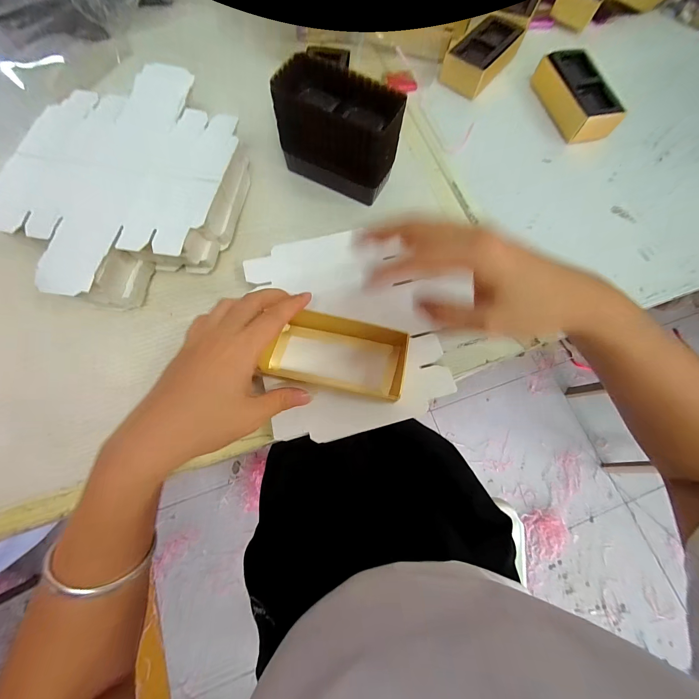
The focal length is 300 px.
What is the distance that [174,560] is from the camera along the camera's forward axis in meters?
0.839

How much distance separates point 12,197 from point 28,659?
34.2 centimetres

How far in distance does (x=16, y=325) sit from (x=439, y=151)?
474mm

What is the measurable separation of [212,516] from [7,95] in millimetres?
946

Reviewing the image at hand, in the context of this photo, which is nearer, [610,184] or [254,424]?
[254,424]

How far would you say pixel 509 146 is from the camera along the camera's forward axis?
0.366 meters

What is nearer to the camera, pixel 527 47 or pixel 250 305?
pixel 250 305

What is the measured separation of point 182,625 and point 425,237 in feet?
3.682

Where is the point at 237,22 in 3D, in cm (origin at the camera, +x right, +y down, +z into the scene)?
(-15.4, -44.9, 41.7)

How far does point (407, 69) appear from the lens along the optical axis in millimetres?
398

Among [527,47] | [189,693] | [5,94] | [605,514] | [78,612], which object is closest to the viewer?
[78,612]

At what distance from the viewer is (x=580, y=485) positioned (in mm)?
938

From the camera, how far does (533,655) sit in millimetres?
202

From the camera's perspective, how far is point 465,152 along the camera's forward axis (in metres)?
0.362

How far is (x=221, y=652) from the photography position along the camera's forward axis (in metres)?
0.789

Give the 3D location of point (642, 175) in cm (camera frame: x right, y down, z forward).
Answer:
(35.0, -20.8, 36.2)

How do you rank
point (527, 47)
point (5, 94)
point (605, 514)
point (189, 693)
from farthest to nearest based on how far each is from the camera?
1. point (605, 514)
2. point (189, 693)
3. point (527, 47)
4. point (5, 94)

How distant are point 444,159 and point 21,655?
544 millimetres

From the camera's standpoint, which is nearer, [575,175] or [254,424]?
[254,424]

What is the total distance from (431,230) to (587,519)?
1139 millimetres

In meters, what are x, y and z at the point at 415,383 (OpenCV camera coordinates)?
(0.059, 0.030, 0.269)

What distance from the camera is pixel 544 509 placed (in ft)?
2.943

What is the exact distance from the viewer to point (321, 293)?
297 millimetres
